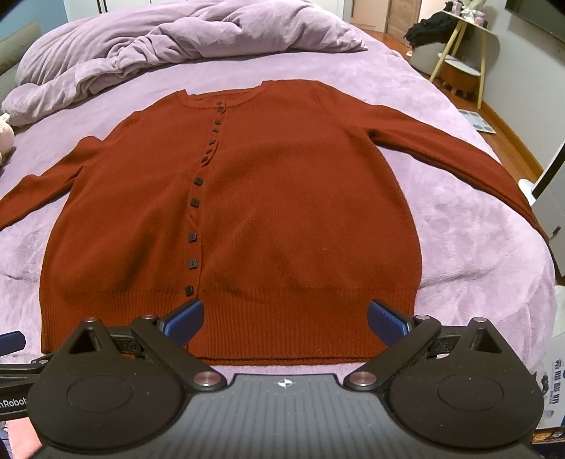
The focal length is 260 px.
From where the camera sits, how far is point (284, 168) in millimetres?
314

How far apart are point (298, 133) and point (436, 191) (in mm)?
207

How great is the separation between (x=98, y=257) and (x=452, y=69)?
236.4 cm

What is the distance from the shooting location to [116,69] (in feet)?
1.840

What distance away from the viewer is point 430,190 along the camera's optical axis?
0.959 feet

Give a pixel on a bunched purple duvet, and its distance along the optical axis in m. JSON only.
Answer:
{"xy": [159, 46], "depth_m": 0.581}

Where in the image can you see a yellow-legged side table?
(482, 63)

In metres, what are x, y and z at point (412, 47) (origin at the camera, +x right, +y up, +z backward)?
(1.184, 1.772, -1.722)

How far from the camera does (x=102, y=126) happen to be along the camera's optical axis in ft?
1.484

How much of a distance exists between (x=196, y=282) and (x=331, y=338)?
0.140 meters

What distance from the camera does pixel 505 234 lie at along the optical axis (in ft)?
0.844

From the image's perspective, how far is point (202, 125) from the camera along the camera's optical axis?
0.399 meters

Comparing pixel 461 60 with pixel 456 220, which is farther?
pixel 461 60

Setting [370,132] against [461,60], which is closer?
[370,132]

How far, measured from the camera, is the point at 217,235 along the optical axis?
0.269m

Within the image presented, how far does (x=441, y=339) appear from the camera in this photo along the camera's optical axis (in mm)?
75

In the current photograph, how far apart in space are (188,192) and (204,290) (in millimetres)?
117

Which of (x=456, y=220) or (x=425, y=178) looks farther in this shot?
(x=425, y=178)

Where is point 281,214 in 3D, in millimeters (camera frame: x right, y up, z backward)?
(-3, 27, -274)
